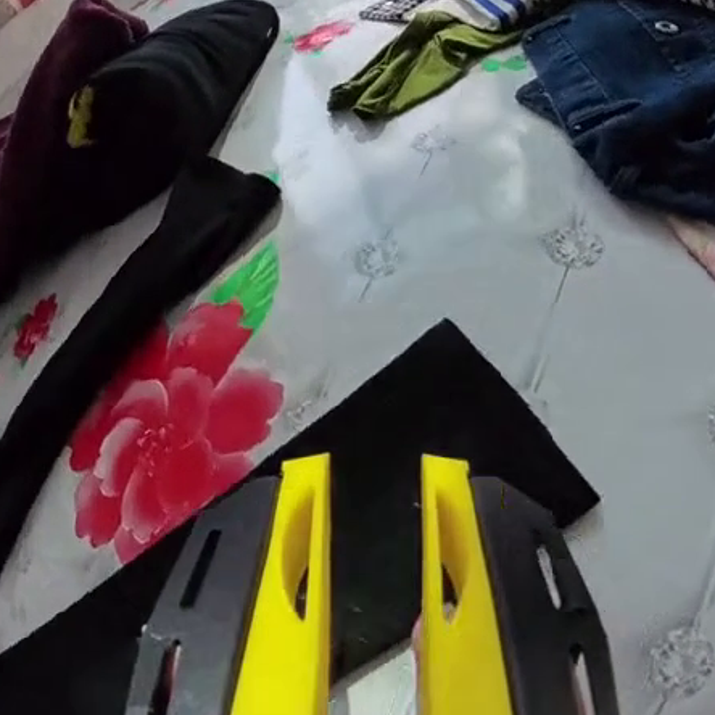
Q: depth from camera for point (620, 540)
1: 36.6 centimetres
2: 16.9 centimetres
3: 79.5 centimetres
A: 2
Q: I'm wondering how far point (269, 396) is from point (620, 540).
1: 32.6 centimetres
2: 20.1 centimetres
A: 2
Q: Estimate depth: point (678, 586).
1: 32.4 centimetres
2: 15.0 centimetres
A: 2
Q: Looking at this photo, is point (281, 76) or point (102, 376) farther from where the picture was taken?
1: point (281, 76)
2: point (102, 376)
A: 1
Q: Compute the norm of the vector from point (678, 586) to point (281, 76).
1: 54.9 centimetres
2: 89.8 centimetres
3: 33.6 centimetres
4: 20.5 centimetres
A: 1
Q: Is point (269, 396) in front of point (252, 264), as seen from the camera?
1: Yes
2: No
A: 1
